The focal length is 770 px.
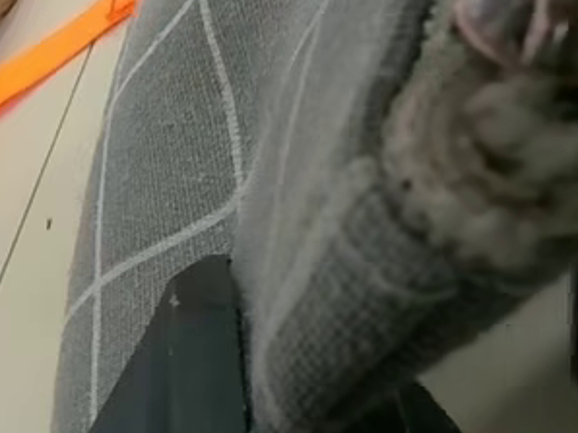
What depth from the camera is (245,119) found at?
109 millimetres

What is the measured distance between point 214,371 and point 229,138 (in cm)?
5.1

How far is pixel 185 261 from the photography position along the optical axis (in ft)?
0.349

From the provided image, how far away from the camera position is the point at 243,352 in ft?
0.226

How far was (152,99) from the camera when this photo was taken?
0.126 m

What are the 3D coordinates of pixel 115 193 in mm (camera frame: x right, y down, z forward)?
(-29, -4, 123)

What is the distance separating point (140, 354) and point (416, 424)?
2.6cm

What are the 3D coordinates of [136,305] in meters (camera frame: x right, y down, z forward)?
(-0.022, 0.013, 0.109)

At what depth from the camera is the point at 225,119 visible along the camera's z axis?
0.112m

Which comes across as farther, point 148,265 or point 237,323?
point 148,265

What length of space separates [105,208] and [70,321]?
0.019 meters

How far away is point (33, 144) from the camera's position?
30.5cm

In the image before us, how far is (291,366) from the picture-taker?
0.203ft

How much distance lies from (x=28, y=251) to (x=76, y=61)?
93 mm

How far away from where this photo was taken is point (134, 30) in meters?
0.142

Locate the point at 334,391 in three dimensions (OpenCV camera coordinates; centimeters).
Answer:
(0.4, 1.4, 6.2)

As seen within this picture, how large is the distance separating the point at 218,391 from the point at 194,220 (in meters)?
0.048

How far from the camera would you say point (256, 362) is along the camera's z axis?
6.5 centimetres
